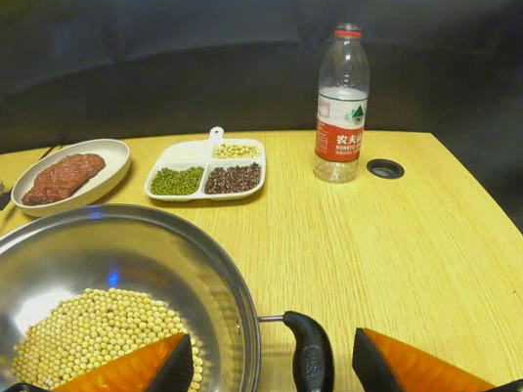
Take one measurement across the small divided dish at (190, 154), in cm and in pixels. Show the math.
Real size ≈ 16.6 cm
Opposite edges: (153, 166), (265, 161)
Size in the image = sqrt((265 - 153)^2 + (166 - 161)^2) = 112 px
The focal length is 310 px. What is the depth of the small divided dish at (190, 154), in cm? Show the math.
Depth = focal length * real size / size in the image = 310 * 16.6 / 112 = 45.9 cm
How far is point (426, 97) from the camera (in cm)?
48.0
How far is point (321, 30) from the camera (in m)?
0.420
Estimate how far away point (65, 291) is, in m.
0.245
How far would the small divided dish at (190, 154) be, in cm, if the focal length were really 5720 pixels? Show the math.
Depth = focal length * real size / size in the image = 5720 * 16.6 / 112 = 847.8 cm
